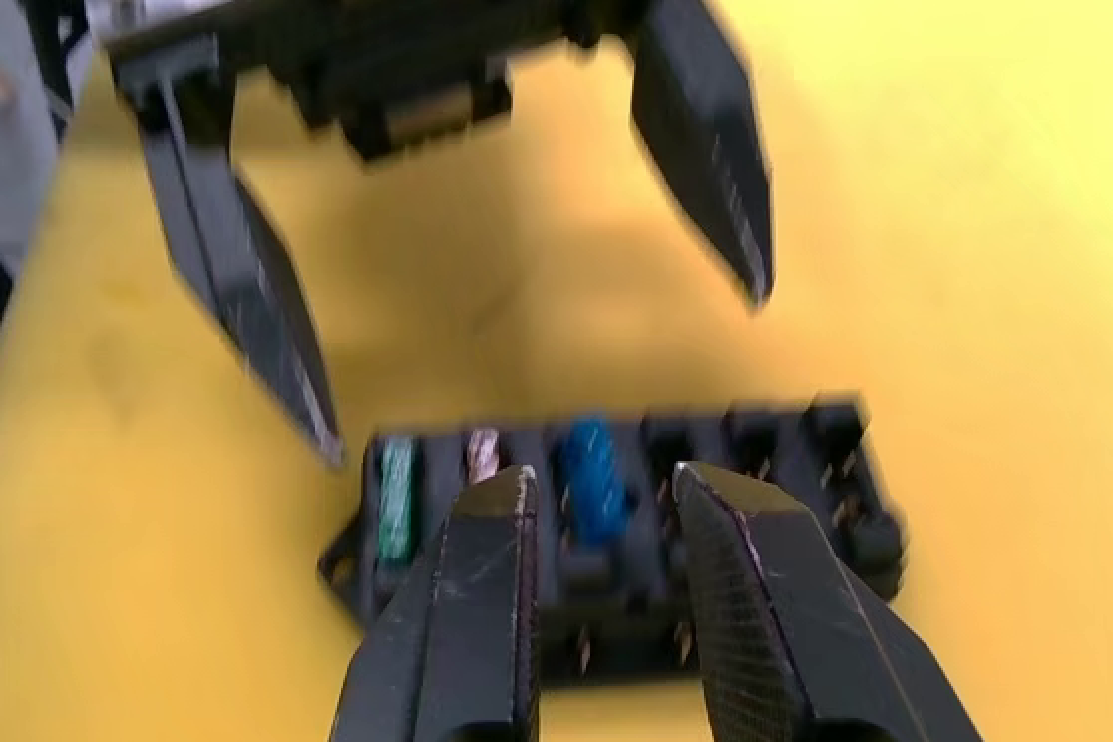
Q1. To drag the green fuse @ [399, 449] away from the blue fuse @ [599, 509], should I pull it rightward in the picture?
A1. no

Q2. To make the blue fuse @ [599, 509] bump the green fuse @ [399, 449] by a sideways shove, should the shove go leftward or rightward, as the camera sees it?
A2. leftward

